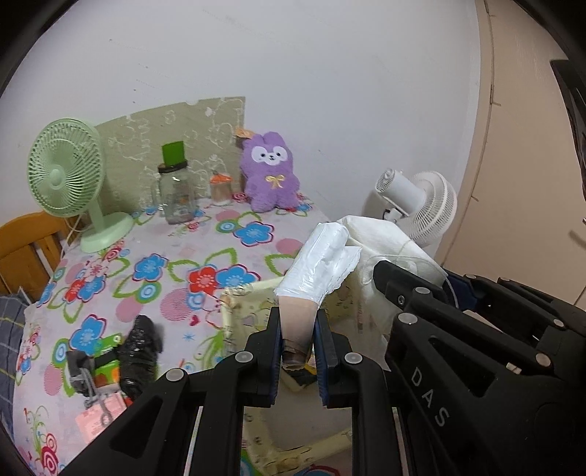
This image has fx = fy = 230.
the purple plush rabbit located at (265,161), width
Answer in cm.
11.6 cm, roughly.
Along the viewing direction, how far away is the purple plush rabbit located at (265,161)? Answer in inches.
The depth is 19.8 in.
